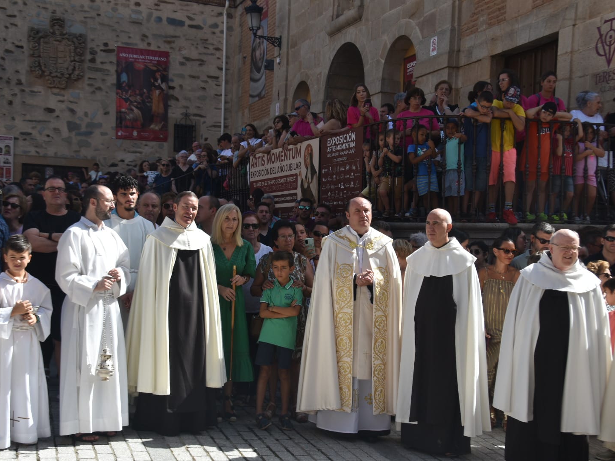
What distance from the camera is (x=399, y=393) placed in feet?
17.7

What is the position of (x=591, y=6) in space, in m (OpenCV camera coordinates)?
(3.59, -2.83, 9.16)

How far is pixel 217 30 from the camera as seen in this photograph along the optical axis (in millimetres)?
21735

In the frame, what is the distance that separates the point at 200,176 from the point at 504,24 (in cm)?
619

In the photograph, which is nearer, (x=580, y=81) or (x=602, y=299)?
(x=602, y=299)

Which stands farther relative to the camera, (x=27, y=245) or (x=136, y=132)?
(x=136, y=132)

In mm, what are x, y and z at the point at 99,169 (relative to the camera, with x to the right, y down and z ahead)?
(-5745, -1691, 19855)

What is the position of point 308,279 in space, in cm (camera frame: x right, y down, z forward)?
(1, 42, 618)

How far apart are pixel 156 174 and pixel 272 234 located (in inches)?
354

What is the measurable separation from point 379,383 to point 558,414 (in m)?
1.35

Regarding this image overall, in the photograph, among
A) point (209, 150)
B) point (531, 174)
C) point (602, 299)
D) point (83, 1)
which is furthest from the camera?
point (83, 1)

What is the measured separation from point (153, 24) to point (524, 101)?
15.0 m

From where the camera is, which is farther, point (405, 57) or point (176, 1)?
point (176, 1)

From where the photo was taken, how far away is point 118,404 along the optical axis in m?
5.13

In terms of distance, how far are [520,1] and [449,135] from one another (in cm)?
355

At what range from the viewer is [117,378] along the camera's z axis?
5152mm

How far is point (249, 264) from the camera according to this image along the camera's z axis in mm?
6174

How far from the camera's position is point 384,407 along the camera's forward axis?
5.51 m

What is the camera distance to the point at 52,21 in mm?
19746

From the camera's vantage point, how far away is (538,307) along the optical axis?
4906 mm

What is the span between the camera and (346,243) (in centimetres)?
576

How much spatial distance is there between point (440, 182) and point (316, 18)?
29.8 feet

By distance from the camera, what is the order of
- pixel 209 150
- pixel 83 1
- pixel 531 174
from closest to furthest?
pixel 531 174 < pixel 209 150 < pixel 83 1
